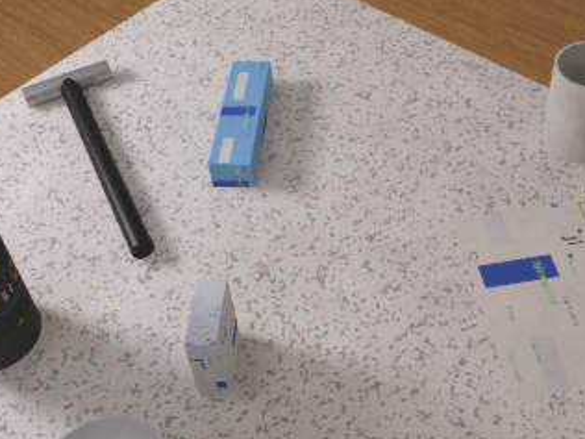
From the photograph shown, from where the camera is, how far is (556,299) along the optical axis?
0.832 meters

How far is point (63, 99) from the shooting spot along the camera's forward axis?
3.489ft

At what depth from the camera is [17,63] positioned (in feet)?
7.945

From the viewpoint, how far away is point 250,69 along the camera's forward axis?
1034mm

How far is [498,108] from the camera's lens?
1.008m

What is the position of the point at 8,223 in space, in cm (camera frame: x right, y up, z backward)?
(-31.0, -0.4, -95.6)

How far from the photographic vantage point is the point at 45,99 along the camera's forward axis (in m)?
1.069

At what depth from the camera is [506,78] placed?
1.041m

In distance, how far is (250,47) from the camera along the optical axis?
44.18 inches

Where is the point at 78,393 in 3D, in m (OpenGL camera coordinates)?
(-0.196, -0.159, -0.810)

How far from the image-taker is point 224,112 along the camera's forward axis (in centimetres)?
98.8
